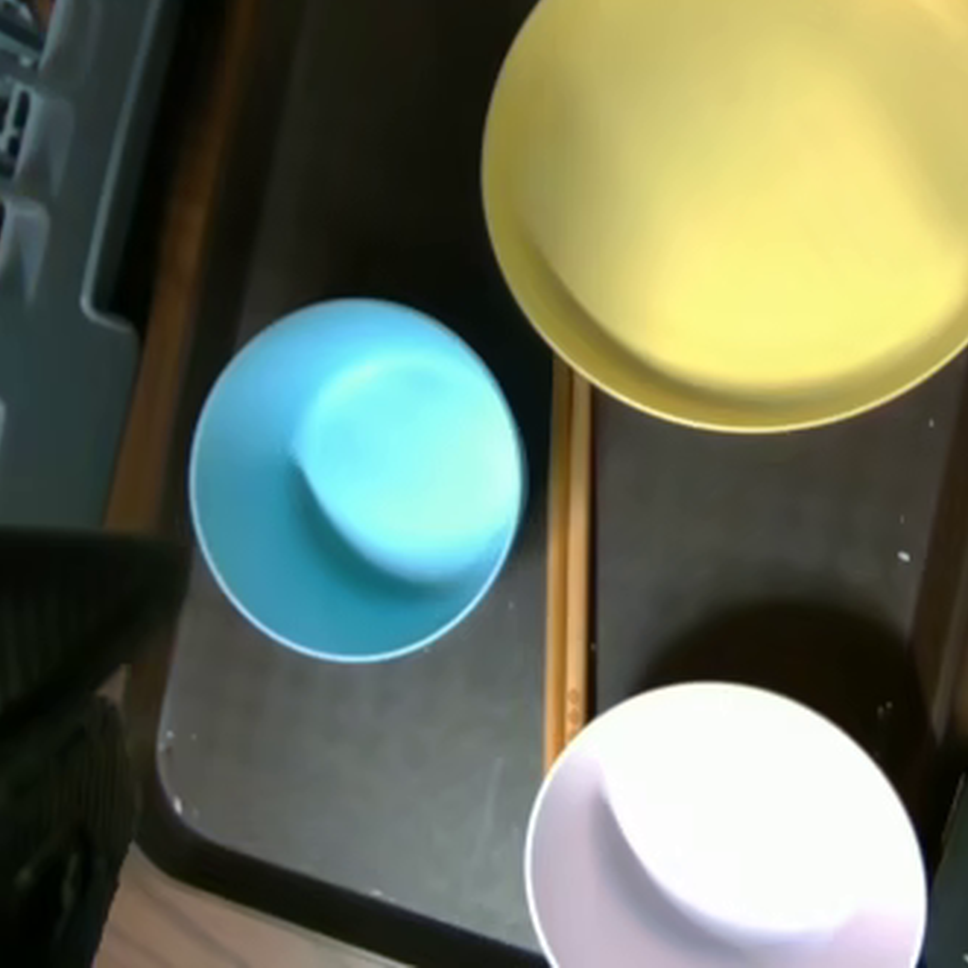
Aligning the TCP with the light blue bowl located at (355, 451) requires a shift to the left.
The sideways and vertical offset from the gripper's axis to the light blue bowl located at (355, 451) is 0.091 m left and 0.083 m down.
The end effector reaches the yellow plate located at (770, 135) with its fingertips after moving 0.061 m right, 0.030 m up and 0.274 m forward.
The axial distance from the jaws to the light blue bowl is 0.252 m.
